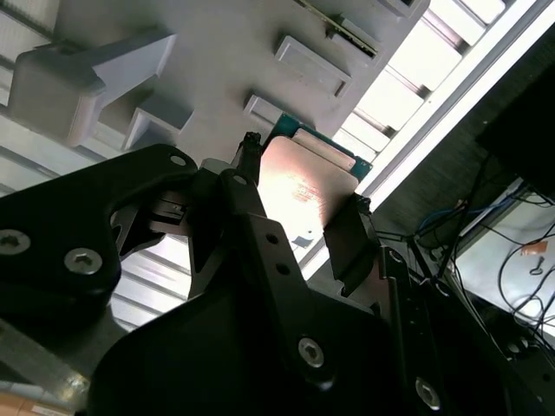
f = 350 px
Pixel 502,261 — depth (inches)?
51 in
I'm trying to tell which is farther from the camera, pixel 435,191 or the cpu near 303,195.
pixel 435,191
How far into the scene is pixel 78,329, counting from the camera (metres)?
0.06 m
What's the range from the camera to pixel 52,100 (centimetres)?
13 cm
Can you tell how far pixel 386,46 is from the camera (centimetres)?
25 cm
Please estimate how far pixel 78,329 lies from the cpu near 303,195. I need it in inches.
4 in
